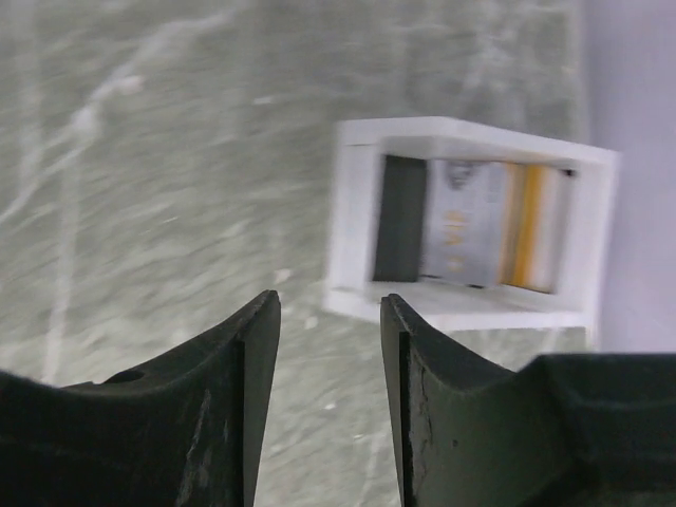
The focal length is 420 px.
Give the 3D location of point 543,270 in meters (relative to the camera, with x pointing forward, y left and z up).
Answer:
(0.295, -0.141, -0.015)

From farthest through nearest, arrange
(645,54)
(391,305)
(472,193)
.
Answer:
(645,54) → (472,193) → (391,305)

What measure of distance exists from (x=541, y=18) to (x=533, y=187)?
0.151m

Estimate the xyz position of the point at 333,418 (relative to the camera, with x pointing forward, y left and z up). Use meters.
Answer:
(0.312, 0.010, -0.127)

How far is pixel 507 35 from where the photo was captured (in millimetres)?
324

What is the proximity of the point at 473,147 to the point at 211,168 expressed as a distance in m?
0.167

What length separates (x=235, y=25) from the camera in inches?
10.09

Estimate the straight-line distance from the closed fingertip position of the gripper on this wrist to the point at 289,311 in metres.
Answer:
0.148

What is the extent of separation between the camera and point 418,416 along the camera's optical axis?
0.090 m

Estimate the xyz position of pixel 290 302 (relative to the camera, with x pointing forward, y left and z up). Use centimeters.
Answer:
(29.0, 3.8, -3.6)

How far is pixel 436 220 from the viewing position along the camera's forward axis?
31.2 cm

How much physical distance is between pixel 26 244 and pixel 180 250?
0.267ft

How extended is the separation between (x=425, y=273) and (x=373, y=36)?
17.4 cm

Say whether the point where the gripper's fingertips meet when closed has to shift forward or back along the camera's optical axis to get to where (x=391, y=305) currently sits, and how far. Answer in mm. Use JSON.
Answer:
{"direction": "back", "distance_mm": 19}

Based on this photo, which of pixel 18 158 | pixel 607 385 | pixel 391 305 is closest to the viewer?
pixel 607 385

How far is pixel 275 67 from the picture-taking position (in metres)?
0.268

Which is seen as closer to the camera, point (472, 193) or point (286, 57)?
point (286, 57)

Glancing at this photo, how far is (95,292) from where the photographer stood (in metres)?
0.247

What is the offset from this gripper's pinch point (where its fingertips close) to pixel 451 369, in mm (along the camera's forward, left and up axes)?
(-72, -23, -5)

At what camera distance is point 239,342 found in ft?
0.339

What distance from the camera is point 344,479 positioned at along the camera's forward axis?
12.68 inches

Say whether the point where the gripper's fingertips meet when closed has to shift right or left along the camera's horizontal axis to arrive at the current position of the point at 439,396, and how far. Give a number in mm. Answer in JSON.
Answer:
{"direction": "right", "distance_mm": 19}

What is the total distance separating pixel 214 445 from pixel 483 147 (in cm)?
23.5

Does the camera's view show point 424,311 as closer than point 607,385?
No

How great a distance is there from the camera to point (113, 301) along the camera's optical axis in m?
0.251

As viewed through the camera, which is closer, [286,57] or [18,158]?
[18,158]

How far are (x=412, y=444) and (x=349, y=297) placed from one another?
197 mm
